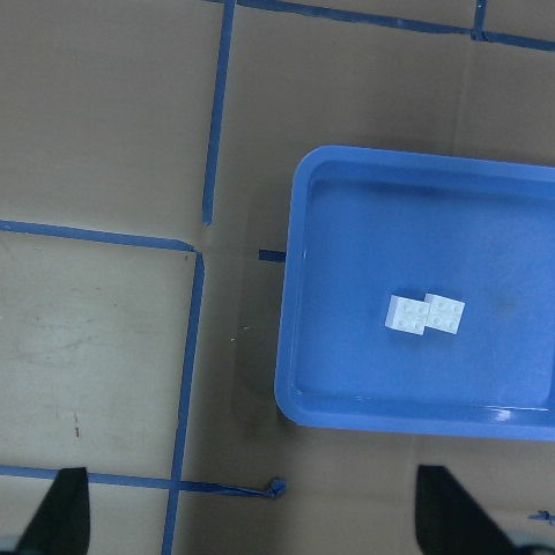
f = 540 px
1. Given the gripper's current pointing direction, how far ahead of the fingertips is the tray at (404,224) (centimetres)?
Close to 38.7cm.
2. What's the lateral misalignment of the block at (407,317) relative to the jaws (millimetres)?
Looks like 173mm right.
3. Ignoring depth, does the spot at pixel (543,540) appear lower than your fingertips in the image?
Yes.
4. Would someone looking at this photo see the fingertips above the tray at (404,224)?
No.
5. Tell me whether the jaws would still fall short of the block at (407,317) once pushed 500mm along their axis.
No
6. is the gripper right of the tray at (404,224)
No
